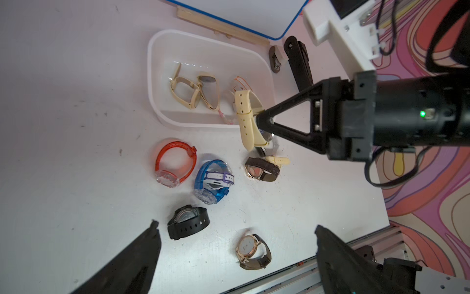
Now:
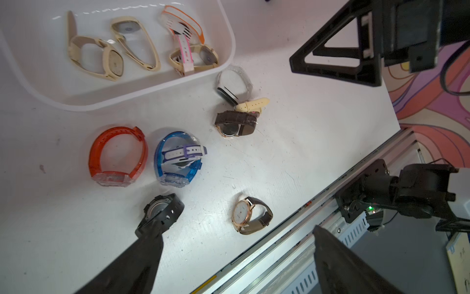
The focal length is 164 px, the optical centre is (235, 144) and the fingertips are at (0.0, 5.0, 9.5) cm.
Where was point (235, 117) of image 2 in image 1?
[265, 165]
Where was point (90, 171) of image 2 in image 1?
[155, 166]
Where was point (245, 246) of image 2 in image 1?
[239, 282]
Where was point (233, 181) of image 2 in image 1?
[245, 216]
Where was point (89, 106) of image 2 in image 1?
[172, 121]
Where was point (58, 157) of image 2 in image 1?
[134, 148]
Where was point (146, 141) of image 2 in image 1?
[196, 159]
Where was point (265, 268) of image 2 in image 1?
out of view
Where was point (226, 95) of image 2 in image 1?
[258, 146]
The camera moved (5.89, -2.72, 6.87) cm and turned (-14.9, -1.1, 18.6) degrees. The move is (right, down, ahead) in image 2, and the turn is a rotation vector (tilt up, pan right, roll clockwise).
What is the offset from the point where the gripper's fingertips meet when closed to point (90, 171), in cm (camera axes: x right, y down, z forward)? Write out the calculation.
Match in image 1: (155, 166)
Lens distortion: small
With the camera's turn undone = (155, 166) rotated by (14.9, 1.1, -18.6) degrees = (164, 147)
Disparity in x = 164 - 90 = 74 px
Pixels from centre = 164 - 235 = -71 px
Depth = (focal length * move right - pixels from centre * move ahead) / disparity = (164 * 5.89 - (-71) * 6.87) / 74 = (965.96 - (-487.77)) / 74 = 1453.73 / 74 = 19.6 cm
Right of the camera = (x - centre x) * depth / focal length = (90 - 235) * 19.6 / 164 = -17.3 cm
Down from the camera = (y - centre y) * depth / focal length = (171 - 144) * 19.6 / 164 = 3.2 cm
From the fingertips = (right, down, depth) - fingertips = (-17.3, 3.2, 19.6) - (0.0, 5.0, 9.5) = (-17.3, -1.8, 10.1) cm
Is that point where the fingertips would close? no
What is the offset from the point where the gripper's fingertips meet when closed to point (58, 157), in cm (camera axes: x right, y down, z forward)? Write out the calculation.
Match in image 1: (134, 148)
Lens distortion: small
With the camera's turn undone = (134, 148) rotated by (14.9, 1.1, -18.6) degrees = (138, 137)
Disparity in x = 138 - 58 = 80 px
Pixels from centre = 138 - 235 = -97 px
Depth = (focal length * move right - pixels from centre * move ahead) / disparity = (164 * 5.89 - (-97) * 6.87) / 80 = (965.96 - (-666.39)) / 80 = 1632.35 / 80 = 20.4 cm
Right of the camera = (x - centre x) * depth / focal length = (58 - 235) * 20.4 / 164 = -22.0 cm
Down from the camera = (y - centre y) * depth / focal length = (157 - 144) * 20.4 / 164 = 1.6 cm
From the fingertips = (right, down, depth) - fingertips = (-22.0, 1.6, 20.4) - (0.0, 5.0, 9.5) = (-22.0, -3.4, 10.9) cm
Is that point where the fingertips would close? no
